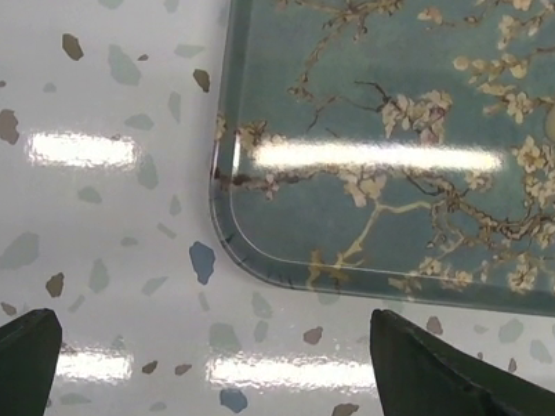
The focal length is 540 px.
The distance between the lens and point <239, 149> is 0.27 m.
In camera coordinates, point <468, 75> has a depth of 0.29 m.
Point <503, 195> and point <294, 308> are 0.13 m apart.
